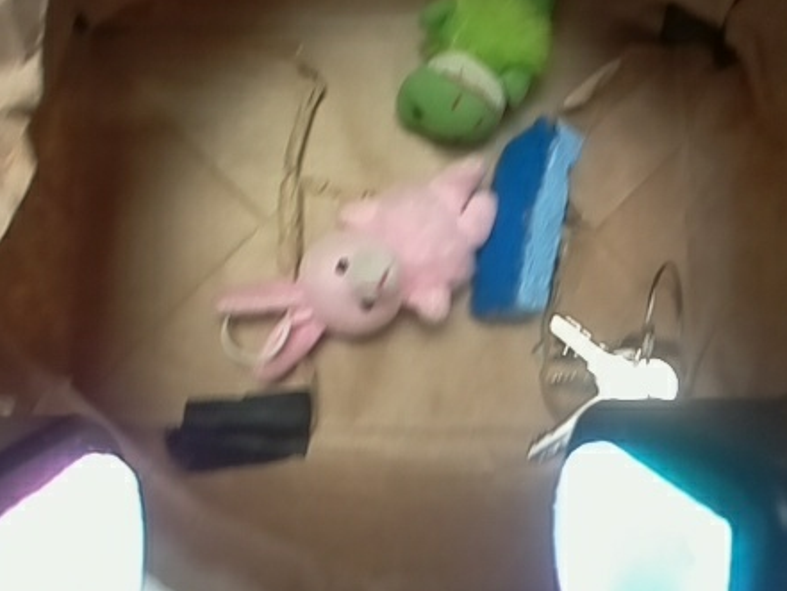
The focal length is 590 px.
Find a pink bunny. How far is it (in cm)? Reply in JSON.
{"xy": [370, 275], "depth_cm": 19.5}
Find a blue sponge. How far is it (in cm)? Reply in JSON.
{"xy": [523, 222], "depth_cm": 21.1}
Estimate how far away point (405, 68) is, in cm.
24.8
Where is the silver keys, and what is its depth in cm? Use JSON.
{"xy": [614, 372], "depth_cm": 22.8}
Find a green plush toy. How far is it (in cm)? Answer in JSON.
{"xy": [472, 59], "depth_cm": 21.7}
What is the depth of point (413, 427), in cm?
23.1
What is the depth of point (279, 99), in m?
0.24
